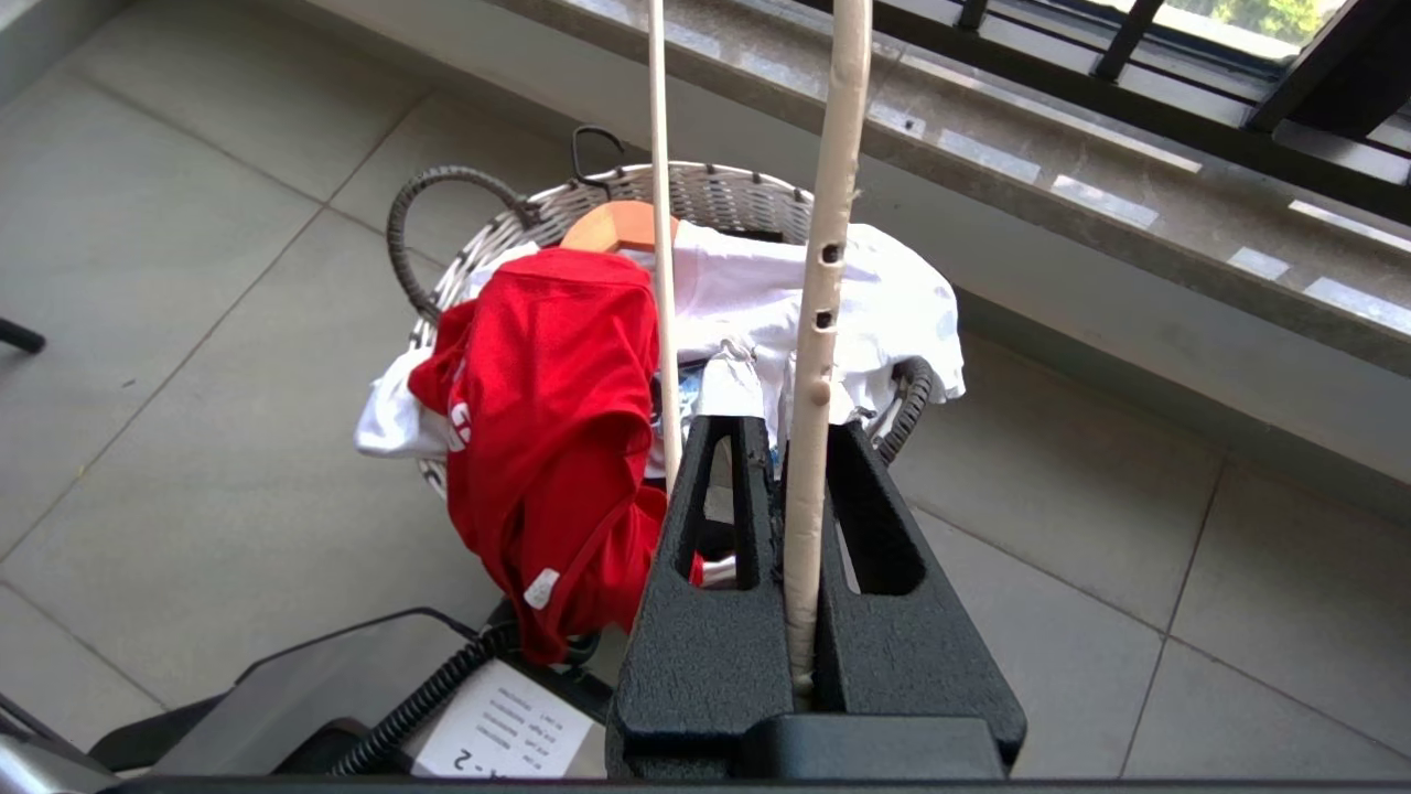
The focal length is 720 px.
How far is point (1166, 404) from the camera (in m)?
0.811
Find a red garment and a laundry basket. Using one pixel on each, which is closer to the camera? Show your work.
Red garment: at (536, 373), depth: about 43.6 cm
Laundry basket: at (732, 200), depth: about 60.7 cm
Depths: 43.6 < 60.7
Answer: red garment
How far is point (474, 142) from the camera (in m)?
1.043
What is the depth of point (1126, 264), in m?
0.665
